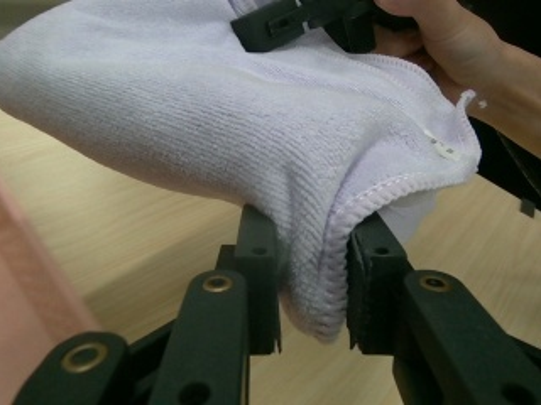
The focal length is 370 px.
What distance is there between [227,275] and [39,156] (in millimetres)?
378

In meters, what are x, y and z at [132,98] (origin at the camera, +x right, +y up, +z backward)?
(-0.036, 0.027, -0.095)

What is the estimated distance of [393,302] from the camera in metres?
0.077

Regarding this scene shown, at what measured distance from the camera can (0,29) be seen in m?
1.228

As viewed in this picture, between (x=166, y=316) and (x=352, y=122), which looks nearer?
(x=352, y=122)

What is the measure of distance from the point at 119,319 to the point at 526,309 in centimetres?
39.8

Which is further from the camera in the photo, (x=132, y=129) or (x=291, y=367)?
(x=291, y=367)

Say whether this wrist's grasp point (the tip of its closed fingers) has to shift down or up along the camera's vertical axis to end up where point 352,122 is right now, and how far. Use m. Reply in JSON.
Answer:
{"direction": "up", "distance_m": 0.028}

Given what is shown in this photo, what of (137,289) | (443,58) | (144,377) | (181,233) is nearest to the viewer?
(144,377)

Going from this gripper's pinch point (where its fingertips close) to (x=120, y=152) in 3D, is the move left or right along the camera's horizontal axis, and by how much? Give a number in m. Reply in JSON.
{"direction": "left", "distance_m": 0.051}

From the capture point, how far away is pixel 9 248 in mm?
245

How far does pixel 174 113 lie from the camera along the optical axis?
3.69 inches

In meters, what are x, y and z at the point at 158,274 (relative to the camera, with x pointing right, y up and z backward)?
(-0.093, -0.059, -0.301)

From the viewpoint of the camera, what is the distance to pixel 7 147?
36.6 centimetres

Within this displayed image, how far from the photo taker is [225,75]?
101 mm

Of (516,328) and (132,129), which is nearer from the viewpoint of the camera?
(132,129)

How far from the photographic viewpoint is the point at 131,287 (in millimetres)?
286

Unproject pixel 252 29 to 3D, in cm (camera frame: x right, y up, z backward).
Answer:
(-1.0, 9.6, -20.2)

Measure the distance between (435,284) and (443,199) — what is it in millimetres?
483

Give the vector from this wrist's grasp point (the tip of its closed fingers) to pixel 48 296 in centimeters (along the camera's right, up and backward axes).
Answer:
(-14.0, -4.8, -9.9)

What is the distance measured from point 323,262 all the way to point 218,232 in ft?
0.889

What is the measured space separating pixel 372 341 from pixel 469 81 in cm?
24.3

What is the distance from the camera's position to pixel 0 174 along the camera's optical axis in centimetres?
33.8

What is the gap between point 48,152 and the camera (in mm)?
376

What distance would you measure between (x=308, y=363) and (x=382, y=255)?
229 millimetres

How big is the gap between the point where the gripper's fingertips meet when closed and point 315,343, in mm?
209

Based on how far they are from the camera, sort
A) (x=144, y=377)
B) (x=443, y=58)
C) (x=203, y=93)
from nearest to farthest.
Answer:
(x=144, y=377) < (x=203, y=93) < (x=443, y=58)
